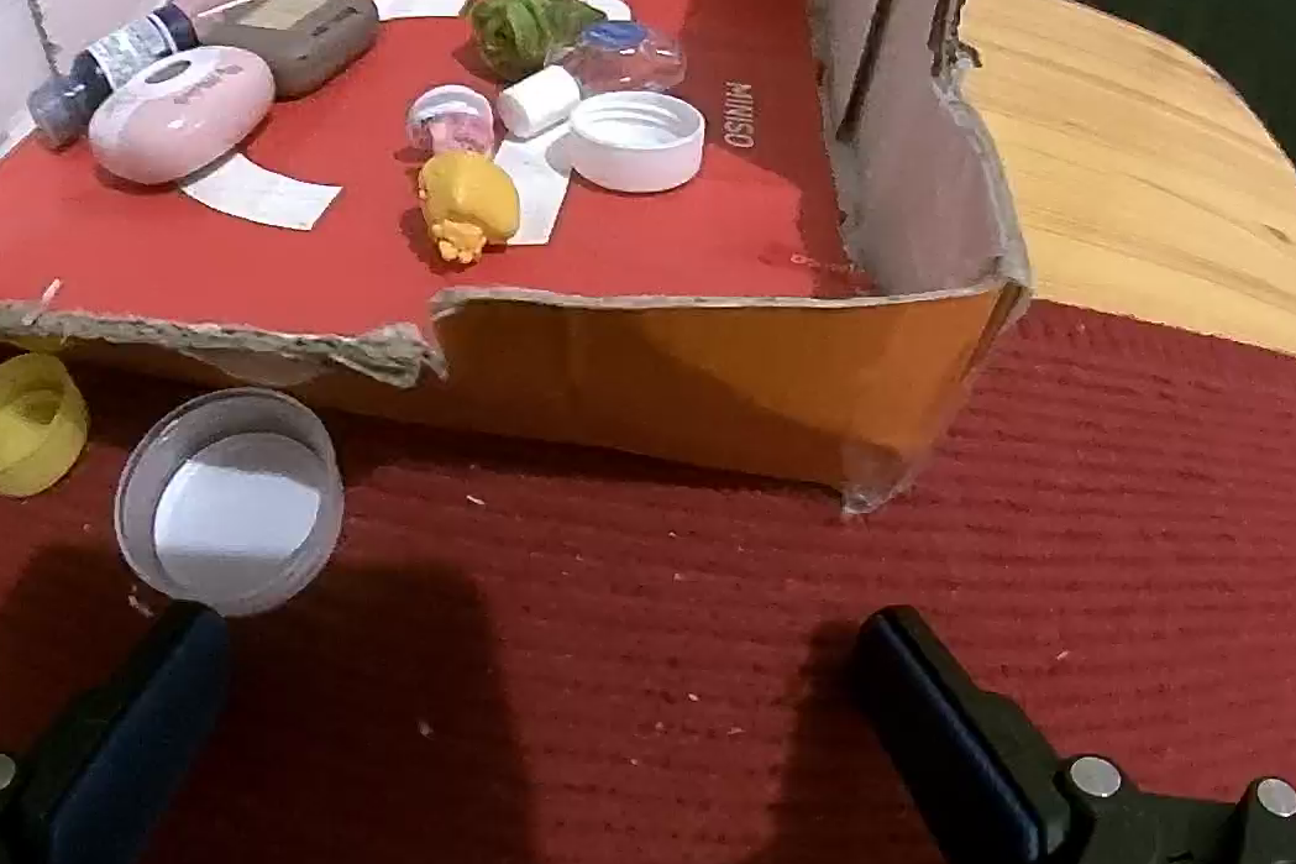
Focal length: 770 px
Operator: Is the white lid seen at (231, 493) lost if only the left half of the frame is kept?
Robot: No.
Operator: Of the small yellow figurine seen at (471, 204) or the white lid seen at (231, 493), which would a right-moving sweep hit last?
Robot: The small yellow figurine.
